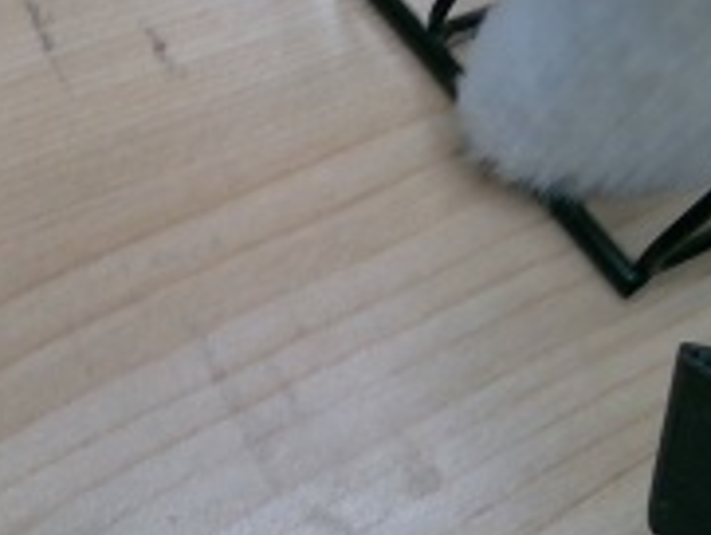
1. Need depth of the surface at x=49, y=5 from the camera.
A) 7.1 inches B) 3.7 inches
A
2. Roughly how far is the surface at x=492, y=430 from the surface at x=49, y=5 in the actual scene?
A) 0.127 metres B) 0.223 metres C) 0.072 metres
A
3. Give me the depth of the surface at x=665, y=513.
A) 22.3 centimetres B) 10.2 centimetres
B
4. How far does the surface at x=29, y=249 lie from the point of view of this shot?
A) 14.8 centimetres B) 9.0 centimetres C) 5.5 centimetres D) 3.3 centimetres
A
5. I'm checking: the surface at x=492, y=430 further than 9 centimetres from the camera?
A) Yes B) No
A
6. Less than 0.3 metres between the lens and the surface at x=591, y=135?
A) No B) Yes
B
